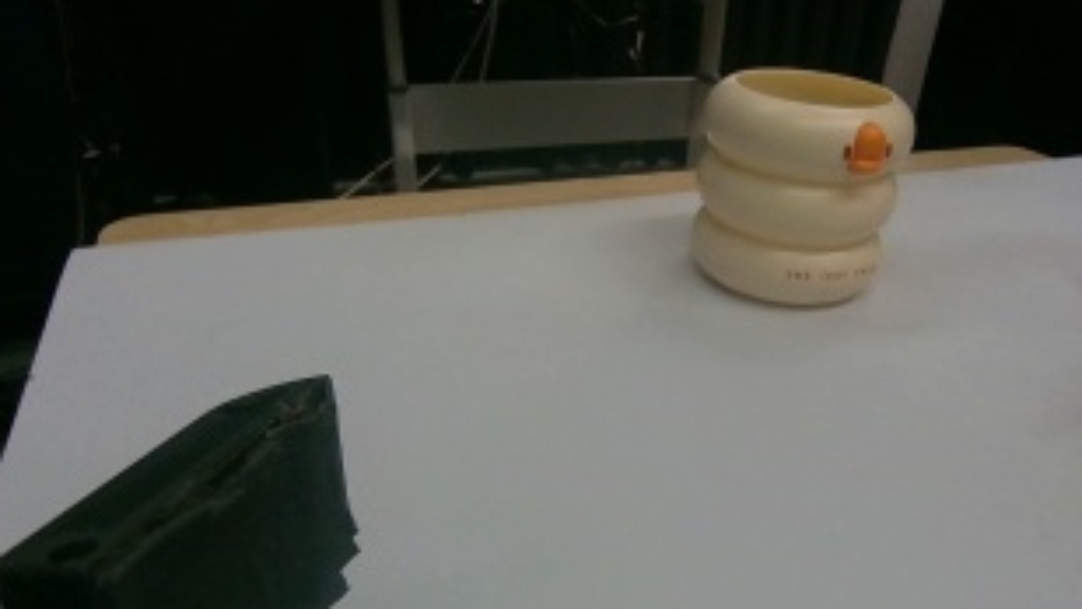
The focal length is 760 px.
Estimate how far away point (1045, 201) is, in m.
0.569
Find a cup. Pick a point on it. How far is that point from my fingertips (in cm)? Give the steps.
Where the fingertips would meet: pixel (712, 432), depth ≈ 11.4 cm
Cup: pixel (810, 131), depth ≈ 33.9 cm
Forward = object depth − fingertip depth = 33.9 − 11.4 = 22.5 cm
Right of the fingertips ≈ 6.3 cm
Down from the fingertips ≈ -12.0 cm
Total distance = √(forward² + right² + down²) = √(22.5² + 6.3² + (-12.0)²) = 26.3 cm
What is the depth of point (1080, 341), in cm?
38.3
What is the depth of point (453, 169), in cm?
204.2
